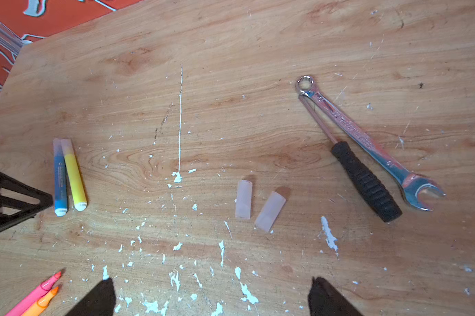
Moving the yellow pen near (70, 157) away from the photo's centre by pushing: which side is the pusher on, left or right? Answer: right
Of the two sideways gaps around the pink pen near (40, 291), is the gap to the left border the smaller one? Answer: yes
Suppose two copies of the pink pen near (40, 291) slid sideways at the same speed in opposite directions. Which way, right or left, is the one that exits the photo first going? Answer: left
